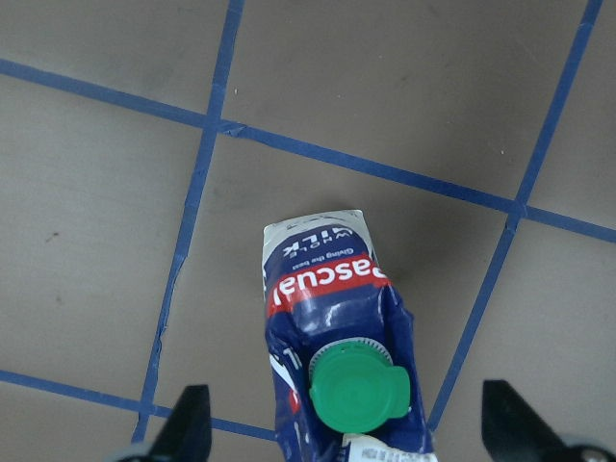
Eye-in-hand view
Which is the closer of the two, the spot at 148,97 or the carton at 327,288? The carton at 327,288 is closer to the camera.
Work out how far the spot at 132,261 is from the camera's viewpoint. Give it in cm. Close to 33.7 cm.
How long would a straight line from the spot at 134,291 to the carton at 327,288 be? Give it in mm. Roughly 223 mm.
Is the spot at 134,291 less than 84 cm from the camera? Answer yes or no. yes
